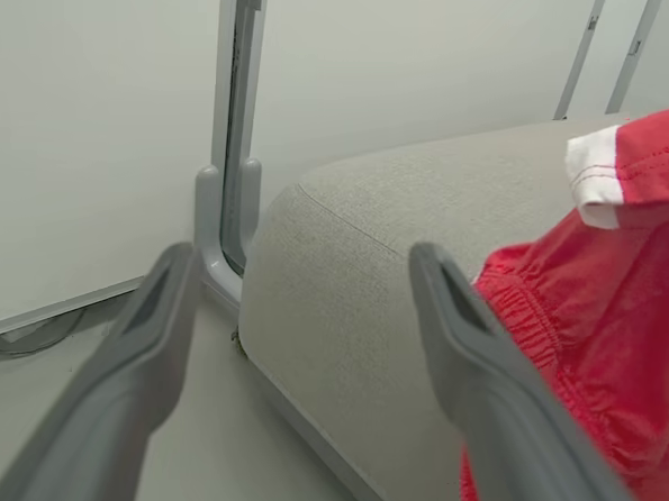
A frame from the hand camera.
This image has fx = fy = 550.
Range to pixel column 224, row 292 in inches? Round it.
approximately 34 inches

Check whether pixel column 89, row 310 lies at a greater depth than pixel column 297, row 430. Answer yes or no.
yes

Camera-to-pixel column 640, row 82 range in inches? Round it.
approximately 53 inches

